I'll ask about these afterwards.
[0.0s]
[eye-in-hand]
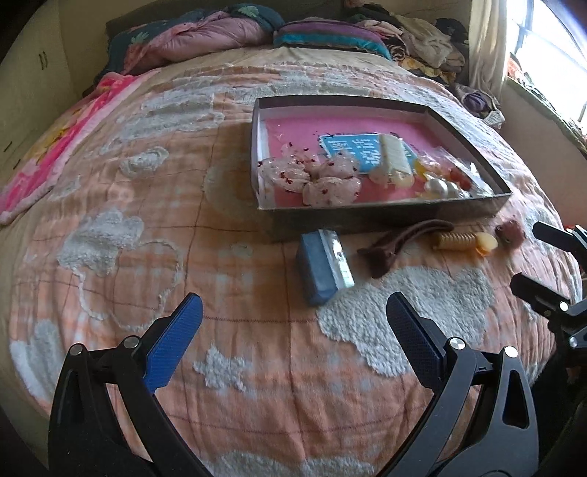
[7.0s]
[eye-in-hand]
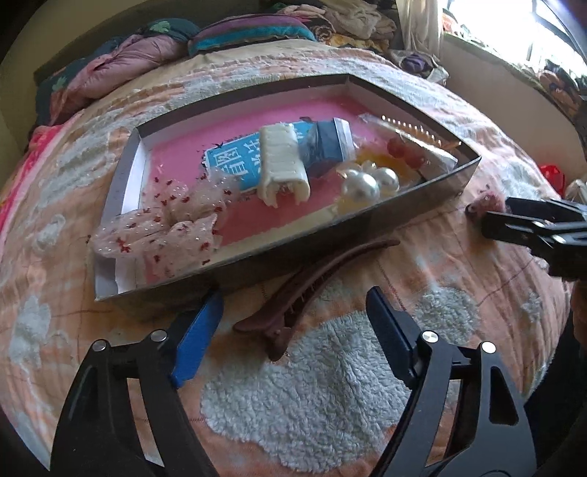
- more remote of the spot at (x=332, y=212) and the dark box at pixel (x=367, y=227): The spot at (x=332, y=212).
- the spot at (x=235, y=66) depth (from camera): 45.0 cm.
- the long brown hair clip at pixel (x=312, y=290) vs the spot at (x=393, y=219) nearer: The long brown hair clip at pixel (x=312, y=290).
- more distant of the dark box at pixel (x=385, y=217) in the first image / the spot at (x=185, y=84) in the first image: The spot at (x=185, y=84) in the first image.
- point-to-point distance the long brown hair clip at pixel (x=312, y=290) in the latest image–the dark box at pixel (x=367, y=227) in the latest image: 5.0 cm.
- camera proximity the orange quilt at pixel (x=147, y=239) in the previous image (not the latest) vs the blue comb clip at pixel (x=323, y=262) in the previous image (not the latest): The blue comb clip.
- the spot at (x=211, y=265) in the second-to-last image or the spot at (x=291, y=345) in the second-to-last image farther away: The spot at (x=211, y=265) in the second-to-last image.
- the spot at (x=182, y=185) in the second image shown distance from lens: 15.3 cm.
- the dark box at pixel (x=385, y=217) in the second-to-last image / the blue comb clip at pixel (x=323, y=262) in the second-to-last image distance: 7.0 cm.
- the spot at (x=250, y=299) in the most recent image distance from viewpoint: 12.5 cm.
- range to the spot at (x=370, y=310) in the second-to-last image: 15.3 cm.
